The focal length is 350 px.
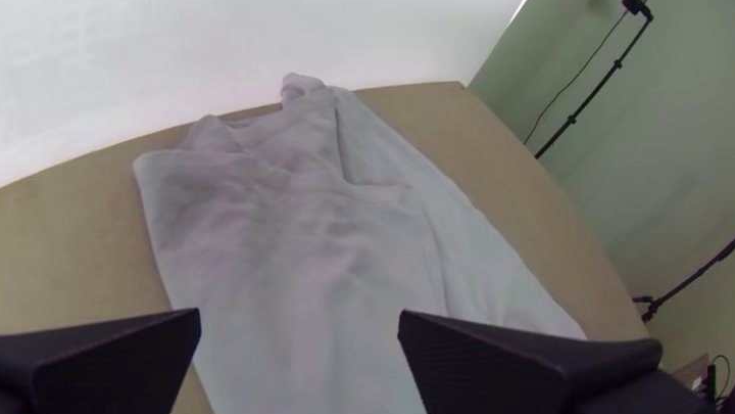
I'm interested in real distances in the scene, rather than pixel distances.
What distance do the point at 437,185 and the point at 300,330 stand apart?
20.8 centimetres

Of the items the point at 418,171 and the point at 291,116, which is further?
the point at 418,171

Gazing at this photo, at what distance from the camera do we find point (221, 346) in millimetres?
163

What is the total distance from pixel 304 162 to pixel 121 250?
15.5 centimetres

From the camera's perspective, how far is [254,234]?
0.703ft

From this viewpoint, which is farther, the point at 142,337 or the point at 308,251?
the point at 308,251

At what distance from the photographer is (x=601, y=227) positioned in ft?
4.557

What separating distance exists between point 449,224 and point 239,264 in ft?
0.629

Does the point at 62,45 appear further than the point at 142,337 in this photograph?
Yes

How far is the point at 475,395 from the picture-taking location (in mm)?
66

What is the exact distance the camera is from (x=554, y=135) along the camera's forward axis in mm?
1320

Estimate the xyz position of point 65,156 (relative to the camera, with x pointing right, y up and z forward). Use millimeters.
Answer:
(-215, 41, 185)

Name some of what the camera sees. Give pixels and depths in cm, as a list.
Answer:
- shirt (294,242): 22.6 cm

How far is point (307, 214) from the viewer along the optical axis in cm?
24.6

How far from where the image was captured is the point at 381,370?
0.651 feet

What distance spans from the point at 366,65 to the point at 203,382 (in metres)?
0.391

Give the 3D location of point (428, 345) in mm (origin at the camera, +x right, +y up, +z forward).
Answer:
(17, -36, 88)

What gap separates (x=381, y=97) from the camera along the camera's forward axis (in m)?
0.403
